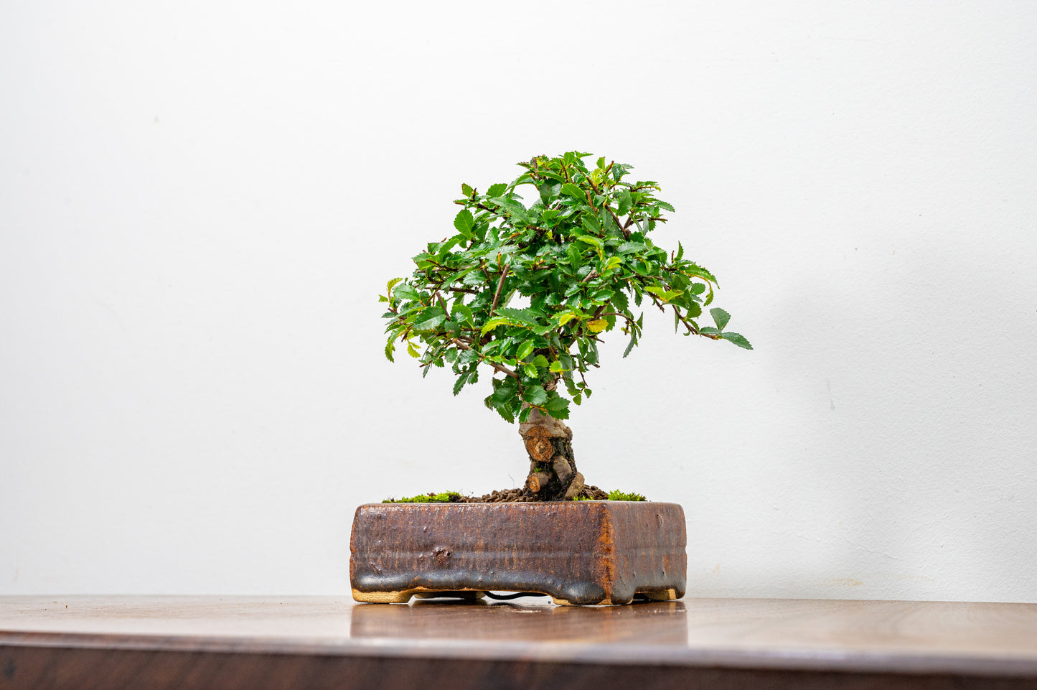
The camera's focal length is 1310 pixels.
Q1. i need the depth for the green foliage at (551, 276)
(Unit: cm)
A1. ~59.2cm

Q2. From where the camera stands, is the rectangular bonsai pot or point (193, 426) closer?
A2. the rectangular bonsai pot

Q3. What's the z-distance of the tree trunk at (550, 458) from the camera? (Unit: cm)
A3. ~60.3cm

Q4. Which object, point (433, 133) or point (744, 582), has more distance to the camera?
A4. point (433, 133)

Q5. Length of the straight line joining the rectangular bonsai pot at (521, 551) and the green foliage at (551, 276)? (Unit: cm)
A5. ~12.3cm

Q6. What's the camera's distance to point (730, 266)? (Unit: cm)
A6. ~70.1cm

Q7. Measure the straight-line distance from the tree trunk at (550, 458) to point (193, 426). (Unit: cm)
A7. ~30.0cm

